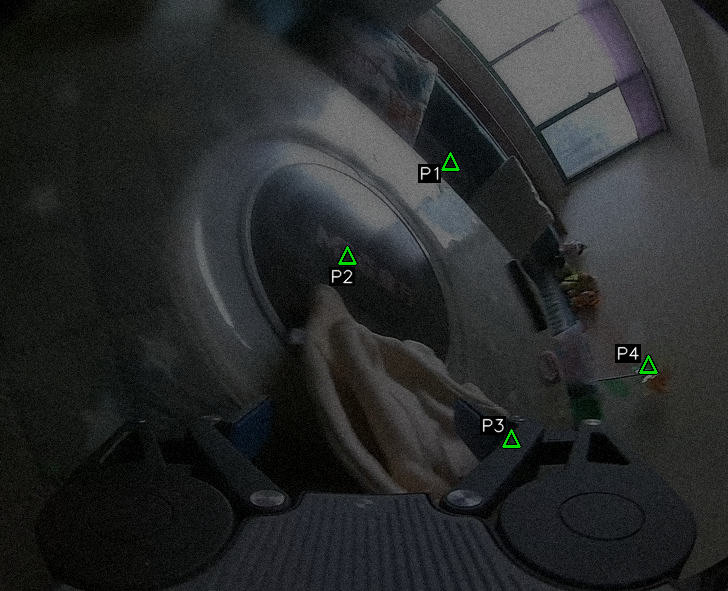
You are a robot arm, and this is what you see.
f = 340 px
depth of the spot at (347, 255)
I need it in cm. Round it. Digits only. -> 27
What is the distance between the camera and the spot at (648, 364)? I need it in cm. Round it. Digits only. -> 142
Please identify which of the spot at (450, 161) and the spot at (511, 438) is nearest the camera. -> spot at (511, 438)
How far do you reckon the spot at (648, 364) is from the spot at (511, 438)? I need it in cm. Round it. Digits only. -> 207
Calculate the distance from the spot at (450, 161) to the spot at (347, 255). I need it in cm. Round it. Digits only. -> 174
